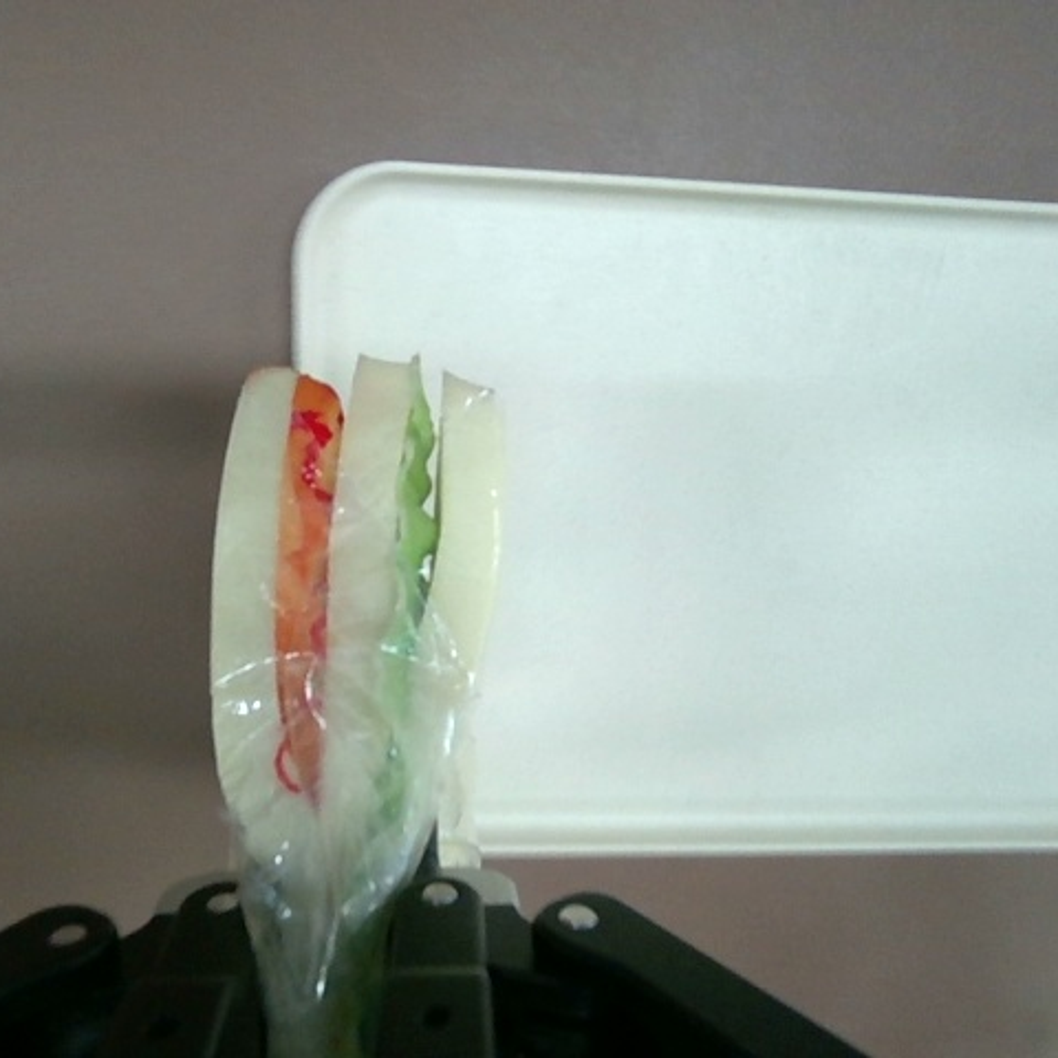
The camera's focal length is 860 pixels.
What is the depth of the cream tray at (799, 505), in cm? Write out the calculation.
Real size ≈ 27.9 cm
Opposite edges: (732, 186), (732, 851)
Size in the image = 851 - 186 = 665 px
Depth = focal length * real size / size in the image = 860 * 27.9 / 665 = 36.1 cm
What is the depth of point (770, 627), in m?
0.35
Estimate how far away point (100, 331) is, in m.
0.30
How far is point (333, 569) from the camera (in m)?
0.14
